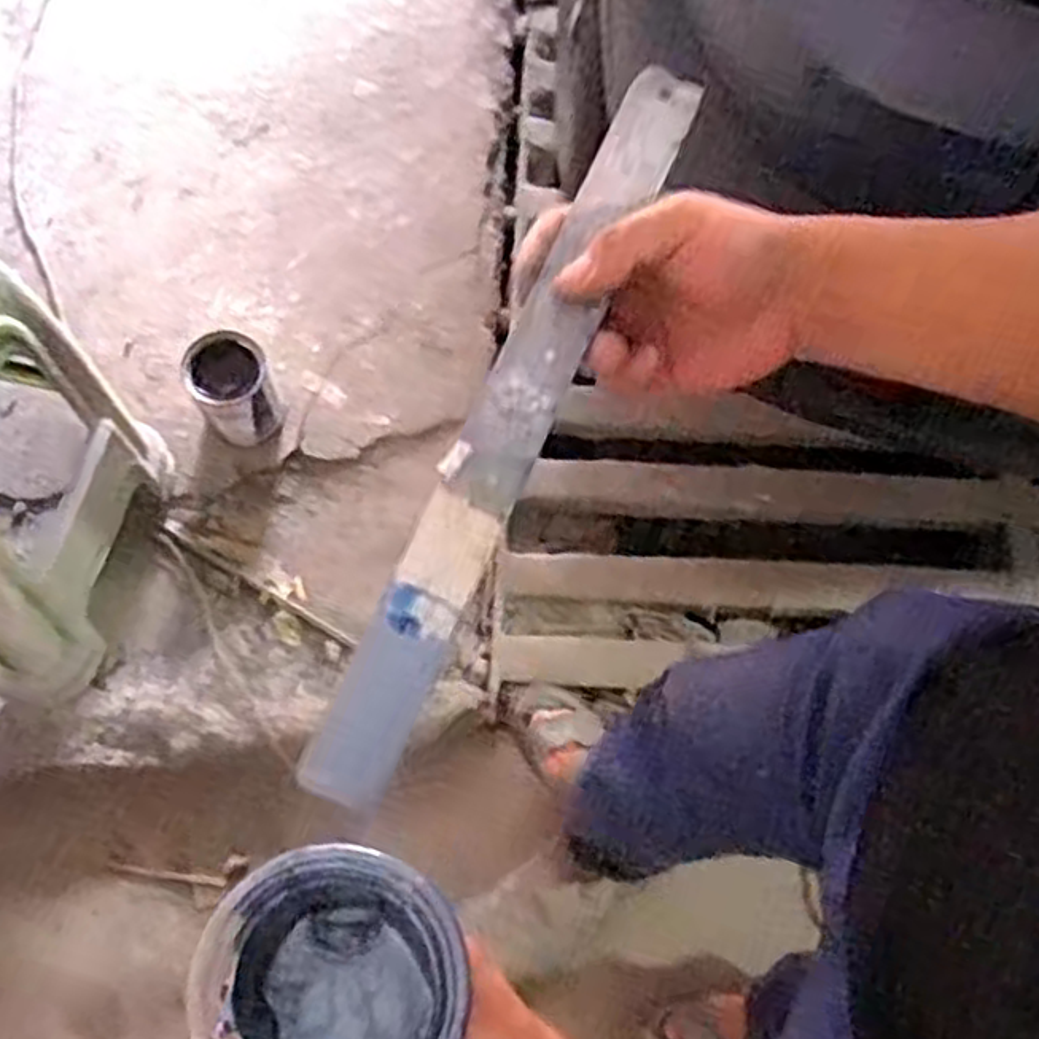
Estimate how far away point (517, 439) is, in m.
0.41
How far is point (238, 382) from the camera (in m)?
1.35
